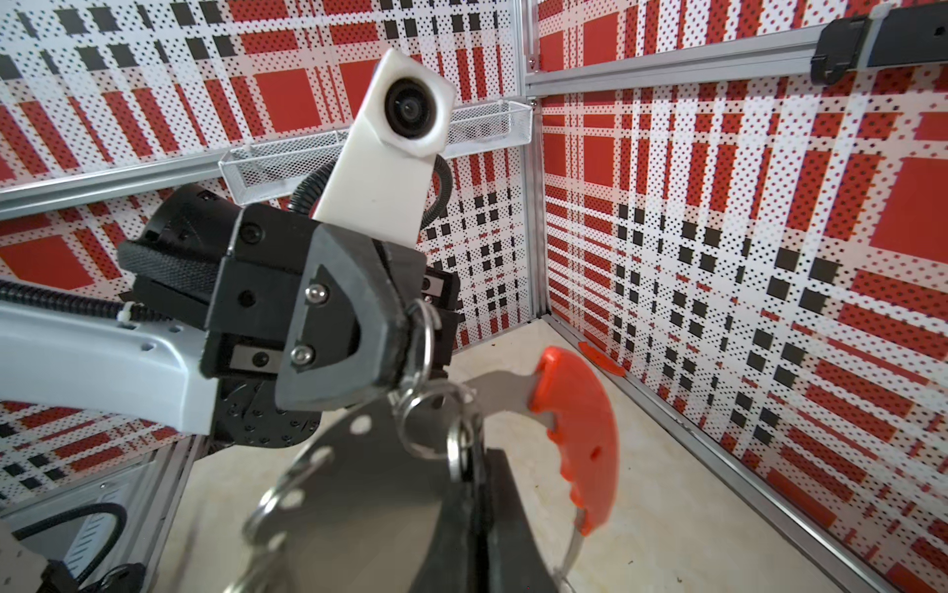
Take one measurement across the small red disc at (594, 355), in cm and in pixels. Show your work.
Actual span ≈ 10.6 cm
Opposite edges: (578, 344), (624, 377)
Apparent span = √((624 − 578)² + (377 − 344)²) = 57 px
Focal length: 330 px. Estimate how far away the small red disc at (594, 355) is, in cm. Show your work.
Distance = focal length × actual span ÷ apparent span = 330 × 10.6 ÷ 57 = 61.4 cm
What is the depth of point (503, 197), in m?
0.700
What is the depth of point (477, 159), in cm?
64.7
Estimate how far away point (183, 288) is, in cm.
17.0
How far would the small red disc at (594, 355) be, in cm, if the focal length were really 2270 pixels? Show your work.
Distance = focal length × actual span ÷ apparent span = 2270 × 10.6 ÷ 57 = 422.1 cm
